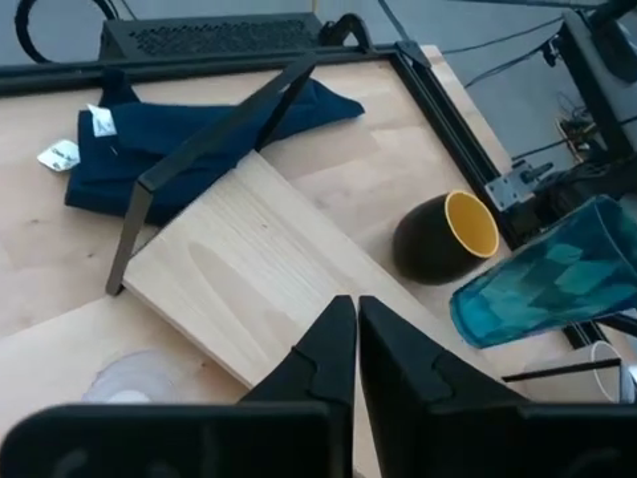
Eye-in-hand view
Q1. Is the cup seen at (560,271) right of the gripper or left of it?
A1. right

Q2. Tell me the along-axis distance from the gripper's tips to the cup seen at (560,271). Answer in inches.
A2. 8 in

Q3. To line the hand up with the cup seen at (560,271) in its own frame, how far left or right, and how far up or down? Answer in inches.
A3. 7 in to the right, 3 in down

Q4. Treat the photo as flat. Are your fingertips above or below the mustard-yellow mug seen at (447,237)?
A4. below

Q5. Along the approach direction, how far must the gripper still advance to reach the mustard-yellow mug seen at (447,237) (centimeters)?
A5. 36 cm

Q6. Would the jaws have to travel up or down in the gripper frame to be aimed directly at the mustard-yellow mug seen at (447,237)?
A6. down

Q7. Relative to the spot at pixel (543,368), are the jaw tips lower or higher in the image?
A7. higher

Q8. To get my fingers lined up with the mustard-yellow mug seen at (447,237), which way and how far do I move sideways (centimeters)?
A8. 13 cm to the right

